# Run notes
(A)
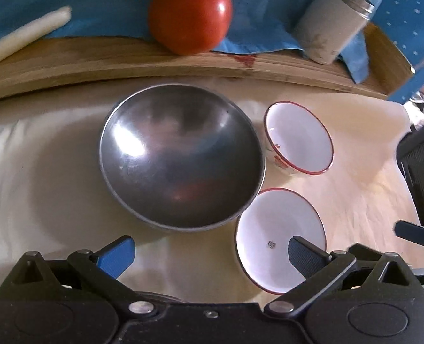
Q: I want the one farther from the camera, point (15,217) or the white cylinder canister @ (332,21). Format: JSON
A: {"estimate": "white cylinder canister @ (332,21)"}
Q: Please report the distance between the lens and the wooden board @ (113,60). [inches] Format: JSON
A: {"estimate_in": 6.5}
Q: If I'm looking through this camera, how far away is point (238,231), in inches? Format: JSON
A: {"estimate_in": 6.8}
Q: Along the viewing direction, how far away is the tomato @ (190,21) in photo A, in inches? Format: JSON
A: {"estimate_in": 6.0}
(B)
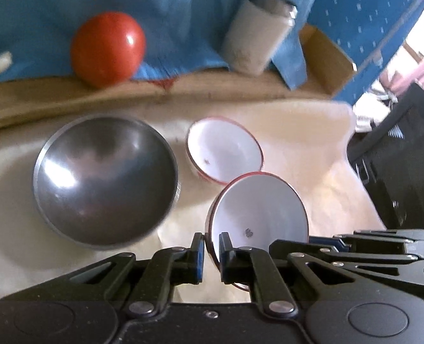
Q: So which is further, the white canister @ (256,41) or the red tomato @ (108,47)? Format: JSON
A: {"estimate": "white canister"}
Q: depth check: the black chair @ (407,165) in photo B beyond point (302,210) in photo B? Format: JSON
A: {"estimate": true}
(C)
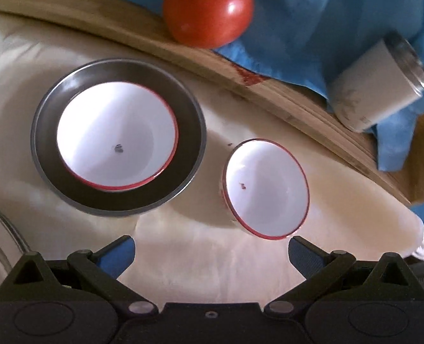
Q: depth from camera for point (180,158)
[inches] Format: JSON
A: {"estimate_in": 6.7}
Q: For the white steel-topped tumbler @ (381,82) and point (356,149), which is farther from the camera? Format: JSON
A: {"estimate": "point (356,149)"}
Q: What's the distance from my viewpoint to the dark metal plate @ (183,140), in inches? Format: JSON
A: {"estimate_in": 6.9}
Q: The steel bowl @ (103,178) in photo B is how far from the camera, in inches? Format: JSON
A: {"estimate_in": 7.9}
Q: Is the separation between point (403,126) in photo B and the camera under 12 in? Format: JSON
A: {"estimate": false}
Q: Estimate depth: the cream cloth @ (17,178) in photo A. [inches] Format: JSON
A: {"estimate_in": 6.3}
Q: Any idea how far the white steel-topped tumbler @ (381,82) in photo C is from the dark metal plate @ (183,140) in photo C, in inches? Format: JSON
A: {"estimate_in": 7.2}
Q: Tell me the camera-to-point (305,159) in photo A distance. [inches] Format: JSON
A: {"estimate_in": 10.2}
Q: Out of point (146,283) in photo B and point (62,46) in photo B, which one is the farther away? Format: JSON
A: {"estimate": "point (62,46) in photo B"}
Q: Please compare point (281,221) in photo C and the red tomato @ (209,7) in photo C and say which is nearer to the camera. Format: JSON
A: {"estimate": "red tomato @ (209,7) in photo C"}
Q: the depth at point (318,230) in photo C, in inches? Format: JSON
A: {"estimate_in": 9.9}
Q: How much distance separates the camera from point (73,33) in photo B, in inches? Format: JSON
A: {"estimate_in": 7.1}
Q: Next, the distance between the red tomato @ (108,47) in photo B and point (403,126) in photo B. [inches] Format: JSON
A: {"estimate_in": 28.1}
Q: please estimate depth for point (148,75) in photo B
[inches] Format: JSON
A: {"estimate_in": 8.9}
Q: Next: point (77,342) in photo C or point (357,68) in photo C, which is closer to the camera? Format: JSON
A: {"estimate": "point (77,342) in photo C"}
